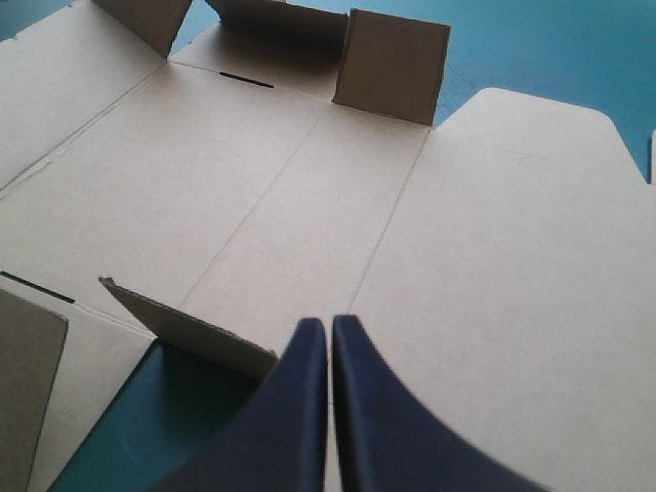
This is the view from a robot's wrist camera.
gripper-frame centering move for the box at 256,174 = 5.4 cm to the left, 3.8 cm down
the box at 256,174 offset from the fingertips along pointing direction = 29.6 cm
